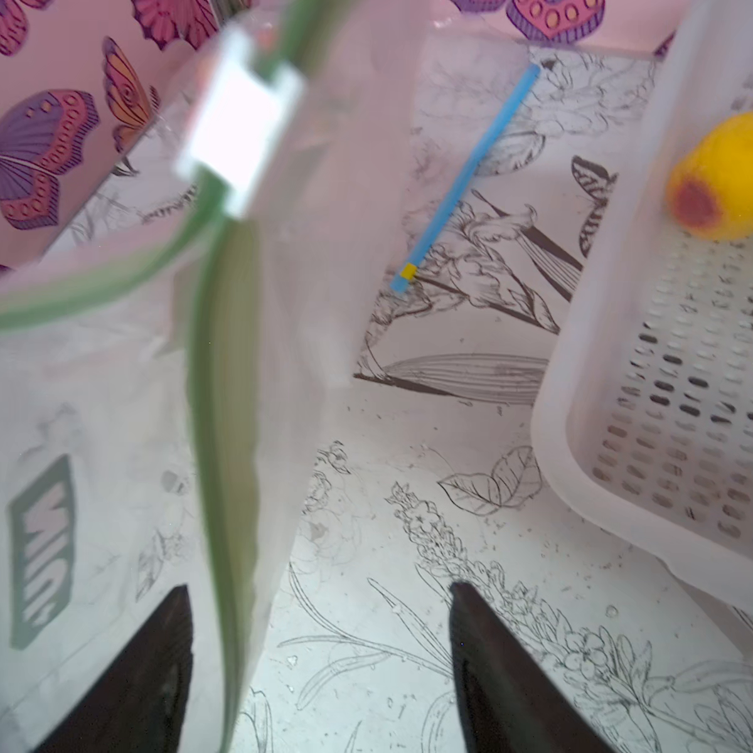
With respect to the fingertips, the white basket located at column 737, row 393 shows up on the right side of the frame.
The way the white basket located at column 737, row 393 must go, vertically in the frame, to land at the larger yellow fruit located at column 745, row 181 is up.
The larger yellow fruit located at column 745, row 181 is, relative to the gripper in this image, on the right.
